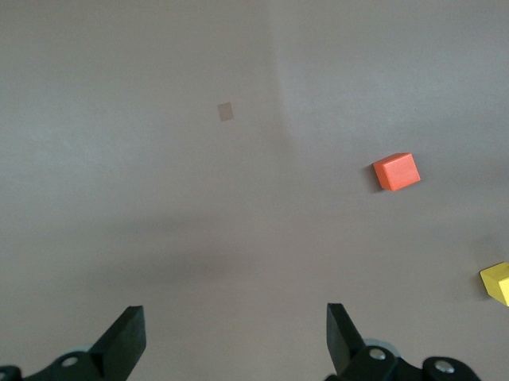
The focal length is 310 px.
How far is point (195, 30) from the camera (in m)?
0.52
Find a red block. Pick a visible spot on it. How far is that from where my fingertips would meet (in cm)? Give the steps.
Where the fingertips would meet: pixel (237, 310), depth ≈ 16.4 cm
Red block: pixel (396, 170), depth ≈ 50.2 cm
Ahead = object depth - fingertip depth = 50.2 - 16.4 = 33.8 cm
Right of the fingertips ≈ 23.8 cm
Down from the fingertips ≈ -10.1 cm
Straight-line distance = √(ahead² + right² + down²) = √(33.8² + 23.8² + (-10.1)²) = 42.6 cm
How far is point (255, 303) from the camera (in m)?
0.58
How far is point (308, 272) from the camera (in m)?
0.57
